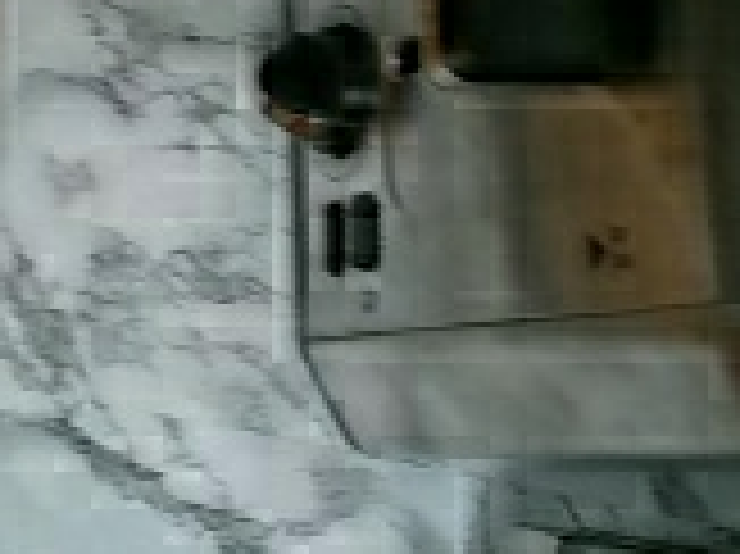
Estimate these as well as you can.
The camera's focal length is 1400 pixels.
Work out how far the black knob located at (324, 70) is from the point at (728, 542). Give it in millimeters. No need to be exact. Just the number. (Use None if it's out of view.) 188
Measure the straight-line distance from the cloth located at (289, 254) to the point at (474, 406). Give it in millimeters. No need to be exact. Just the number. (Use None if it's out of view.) None
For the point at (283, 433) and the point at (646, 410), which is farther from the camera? point at (283, 433)
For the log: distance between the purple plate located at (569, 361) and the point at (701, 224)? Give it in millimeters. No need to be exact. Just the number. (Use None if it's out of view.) None
